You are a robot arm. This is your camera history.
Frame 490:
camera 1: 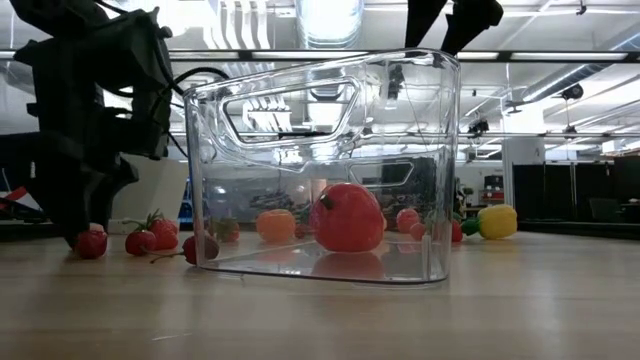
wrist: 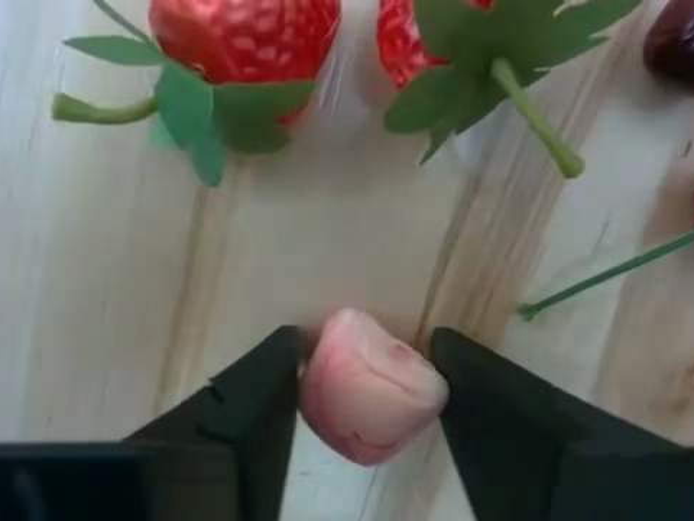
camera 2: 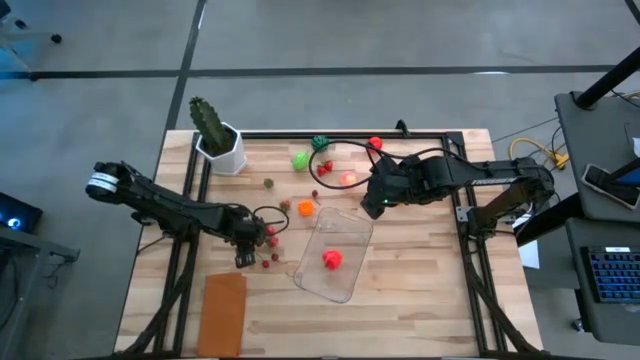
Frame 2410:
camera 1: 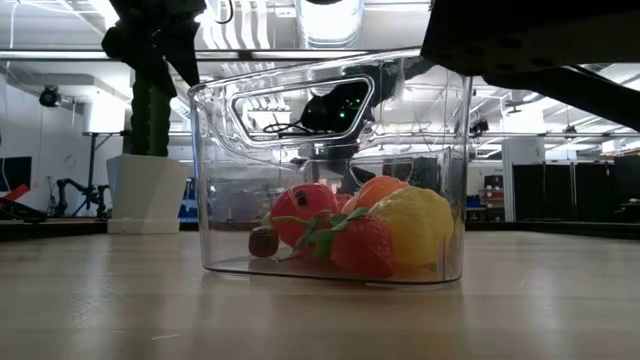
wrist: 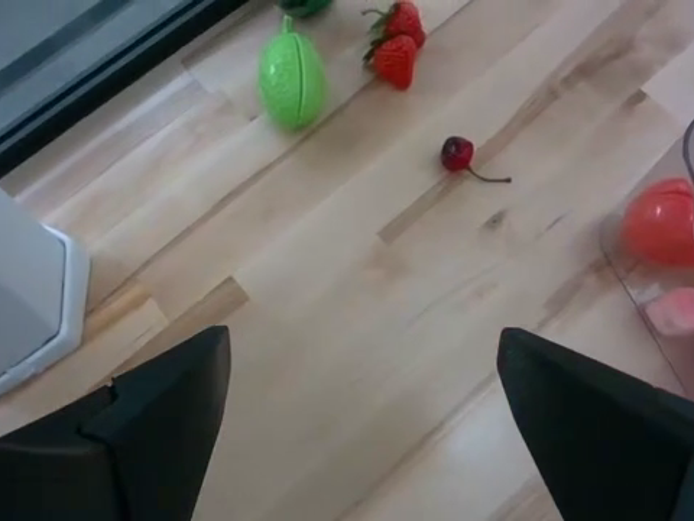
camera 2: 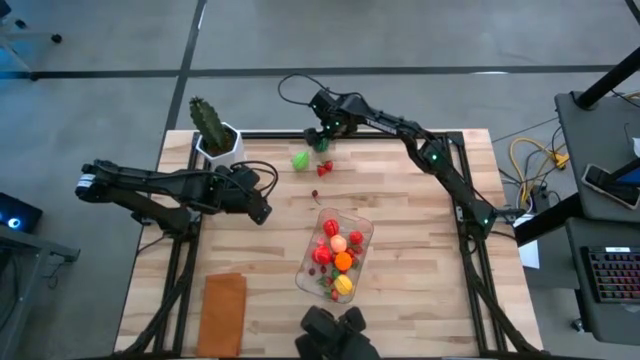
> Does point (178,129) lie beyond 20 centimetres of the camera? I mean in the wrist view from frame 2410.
Yep
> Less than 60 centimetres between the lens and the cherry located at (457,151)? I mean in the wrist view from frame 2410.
Yep
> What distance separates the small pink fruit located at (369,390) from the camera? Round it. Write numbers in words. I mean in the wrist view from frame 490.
Nine centimetres
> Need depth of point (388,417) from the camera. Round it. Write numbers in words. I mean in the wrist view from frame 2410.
Twenty-nine centimetres
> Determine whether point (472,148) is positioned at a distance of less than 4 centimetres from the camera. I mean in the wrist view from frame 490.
Nope
